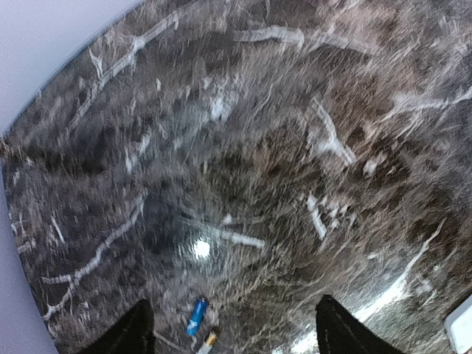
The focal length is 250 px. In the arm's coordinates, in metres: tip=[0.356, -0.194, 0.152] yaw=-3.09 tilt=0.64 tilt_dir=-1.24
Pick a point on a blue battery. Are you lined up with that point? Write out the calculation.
Blue battery: pixel (202, 302)
Spot straight below the gripper: (264, 264)
Error right in the picture: about -0.060 m
Error up in the picture: about -0.040 m
Picture right, in the arm's axes = (cos(yaw), sin(yaw)) = (cos(-3.09), sin(-3.09)) = (-0.999, -0.052)
Picture up, in the arm's axes = (-sin(yaw), cos(yaw)) = (0.052, -0.999)
Move = error right * picture right + error up * picture up = -0.060 * (-0.999, -0.052) + (-0.040) * (0.052, -0.999) = (0.058, 0.043) m
Goal = tip + move = (0.356, -0.194) + (0.058, 0.043) = (0.414, -0.151) m
Distance to move = sqrt(0.058^2 + 0.043^2) = 0.072 m
Lined up (within 0.02 m)? 0.072 >= 0.02, so no
